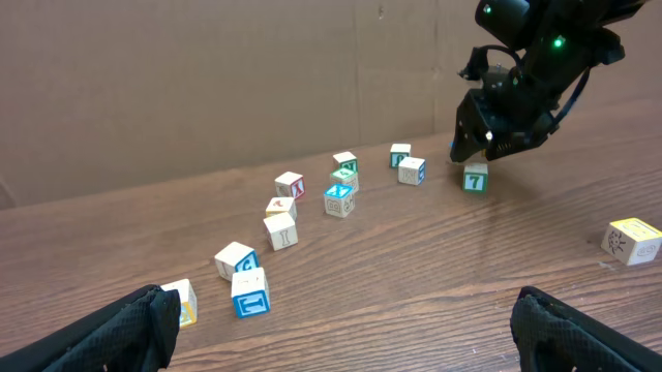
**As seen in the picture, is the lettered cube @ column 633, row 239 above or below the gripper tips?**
above

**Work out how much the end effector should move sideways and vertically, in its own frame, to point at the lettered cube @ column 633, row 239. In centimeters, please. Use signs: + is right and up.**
27.8, -10.6

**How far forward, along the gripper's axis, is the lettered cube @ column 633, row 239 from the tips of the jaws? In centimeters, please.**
18.4

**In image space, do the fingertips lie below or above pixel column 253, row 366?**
above

